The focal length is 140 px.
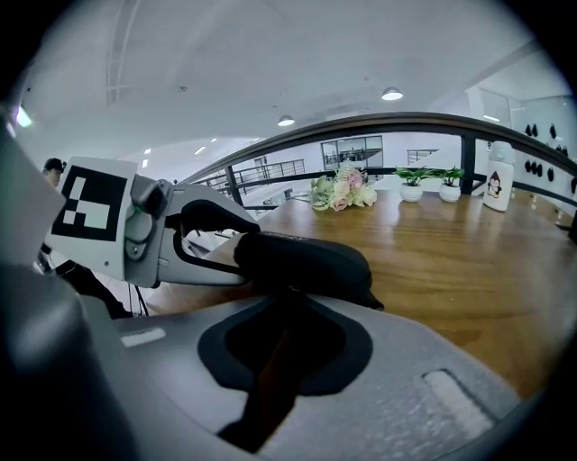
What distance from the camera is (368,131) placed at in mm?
421

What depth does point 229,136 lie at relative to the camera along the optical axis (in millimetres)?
3355

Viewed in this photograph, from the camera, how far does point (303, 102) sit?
10.818ft

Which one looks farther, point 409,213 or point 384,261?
point 409,213

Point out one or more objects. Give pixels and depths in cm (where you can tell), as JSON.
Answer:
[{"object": "white bottle", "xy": [498, 176]}, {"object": "case", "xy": [303, 257], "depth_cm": 11.5}]

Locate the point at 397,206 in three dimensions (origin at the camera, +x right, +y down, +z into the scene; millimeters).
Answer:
(261, -41, 274)

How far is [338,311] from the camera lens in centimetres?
7.0

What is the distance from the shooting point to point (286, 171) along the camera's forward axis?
16.774 feet

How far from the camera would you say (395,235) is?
0.187 metres

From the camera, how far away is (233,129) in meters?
3.204

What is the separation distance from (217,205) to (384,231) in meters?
0.252

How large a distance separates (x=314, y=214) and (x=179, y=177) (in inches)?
191.22

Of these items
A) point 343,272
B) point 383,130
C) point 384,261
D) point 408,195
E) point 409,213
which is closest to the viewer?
point 343,272

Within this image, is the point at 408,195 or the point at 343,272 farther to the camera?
the point at 408,195

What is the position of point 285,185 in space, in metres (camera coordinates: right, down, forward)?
(-0.121, -1.512, 5.170)

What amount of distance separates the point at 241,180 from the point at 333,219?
4.277 metres

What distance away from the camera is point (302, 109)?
3605 mm

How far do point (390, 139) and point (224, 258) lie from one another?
5.906 metres
